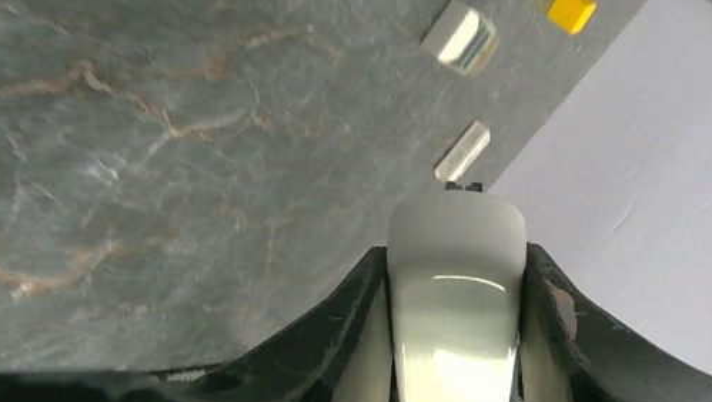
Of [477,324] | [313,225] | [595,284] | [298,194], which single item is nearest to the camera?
[477,324]

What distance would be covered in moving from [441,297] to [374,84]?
20.1cm

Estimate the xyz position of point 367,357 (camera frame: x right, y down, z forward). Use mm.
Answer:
(2, 26, 105)

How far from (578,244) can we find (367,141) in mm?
539

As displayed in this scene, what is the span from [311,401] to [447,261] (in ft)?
0.177

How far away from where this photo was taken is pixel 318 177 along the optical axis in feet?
1.096

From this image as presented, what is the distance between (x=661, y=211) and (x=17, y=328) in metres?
0.764

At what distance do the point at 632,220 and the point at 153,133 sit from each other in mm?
728

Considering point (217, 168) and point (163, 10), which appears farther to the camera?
point (217, 168)

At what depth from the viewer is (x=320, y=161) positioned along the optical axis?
1.059ft

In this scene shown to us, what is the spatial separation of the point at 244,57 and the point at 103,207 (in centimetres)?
6.7

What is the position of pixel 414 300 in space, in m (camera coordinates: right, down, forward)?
(0.012, 0.020, 0.125)

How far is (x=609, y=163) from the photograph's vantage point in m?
0.810

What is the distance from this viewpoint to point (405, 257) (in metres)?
0.121

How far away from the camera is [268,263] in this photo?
0.365m

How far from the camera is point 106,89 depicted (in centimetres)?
18.1

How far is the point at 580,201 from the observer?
80.8 centimetres

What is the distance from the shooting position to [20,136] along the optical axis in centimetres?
17.0

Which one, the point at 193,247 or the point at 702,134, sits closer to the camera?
the point at 193,247

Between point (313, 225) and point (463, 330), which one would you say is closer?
point (463, 330)

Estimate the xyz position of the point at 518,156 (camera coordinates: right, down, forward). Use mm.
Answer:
(226, -62, 836)

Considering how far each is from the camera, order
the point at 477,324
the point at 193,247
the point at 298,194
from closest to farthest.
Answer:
the point at 477,324, the point at 193,247, the point at 298,194

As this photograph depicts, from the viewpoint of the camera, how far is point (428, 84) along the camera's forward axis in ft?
1.210
